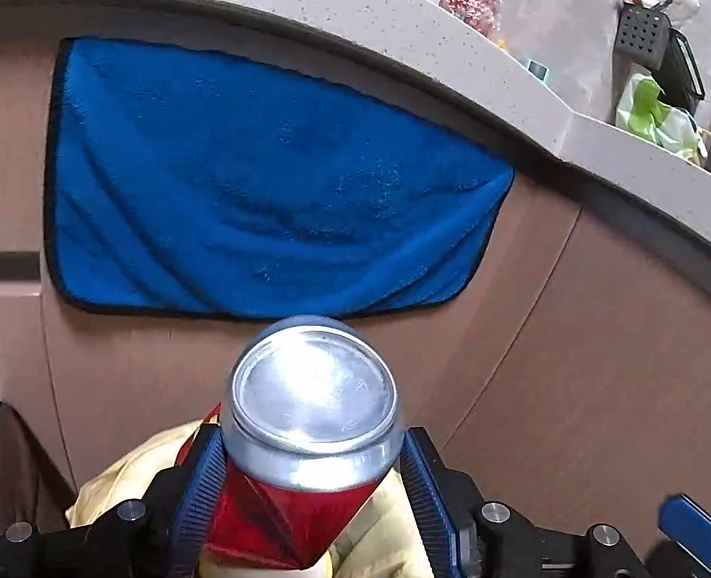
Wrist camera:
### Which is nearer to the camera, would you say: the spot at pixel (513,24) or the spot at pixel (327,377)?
the spot at pixel (327,377)

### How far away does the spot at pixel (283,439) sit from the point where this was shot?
approx. 10.1cm

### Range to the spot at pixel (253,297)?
approx. 27.1cm

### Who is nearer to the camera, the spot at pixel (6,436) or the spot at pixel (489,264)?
the spot at pixel (6,436)

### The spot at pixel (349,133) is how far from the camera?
approx. 24.7cm

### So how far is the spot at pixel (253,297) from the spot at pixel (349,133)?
approx. 13.0cm

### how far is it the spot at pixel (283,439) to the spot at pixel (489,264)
approx. 34.7cm

